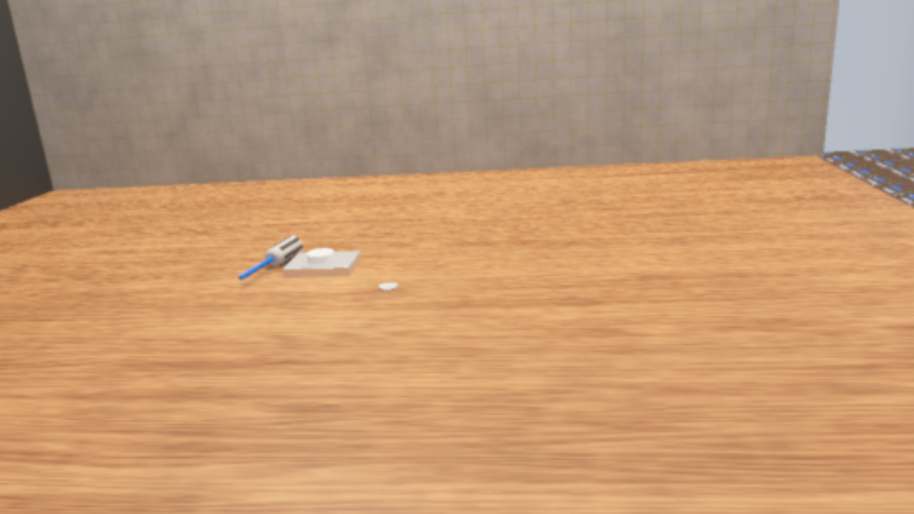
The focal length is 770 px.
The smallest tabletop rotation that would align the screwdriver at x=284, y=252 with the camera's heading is 17°.
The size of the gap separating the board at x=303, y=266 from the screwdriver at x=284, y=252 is 7 mm.
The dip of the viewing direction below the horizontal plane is 17°.
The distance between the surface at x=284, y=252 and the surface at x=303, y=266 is 51 mm.
